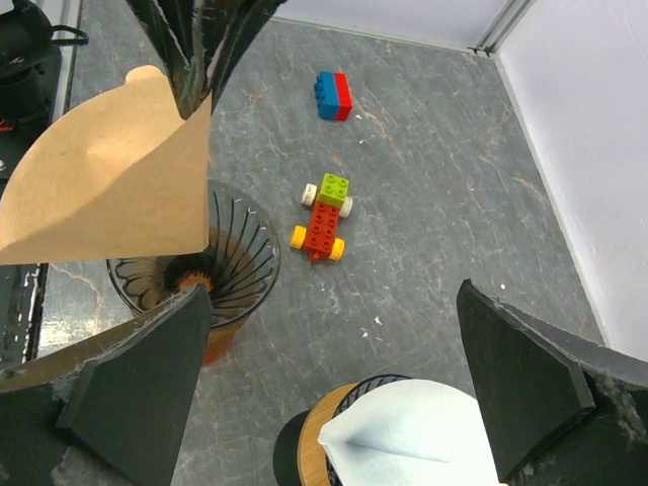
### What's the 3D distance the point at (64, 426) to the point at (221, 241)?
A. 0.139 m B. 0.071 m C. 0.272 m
C.

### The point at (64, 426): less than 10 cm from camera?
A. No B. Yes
B.

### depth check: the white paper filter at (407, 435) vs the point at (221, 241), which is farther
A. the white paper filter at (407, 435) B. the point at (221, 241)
B.

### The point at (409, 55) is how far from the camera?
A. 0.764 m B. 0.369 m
A.

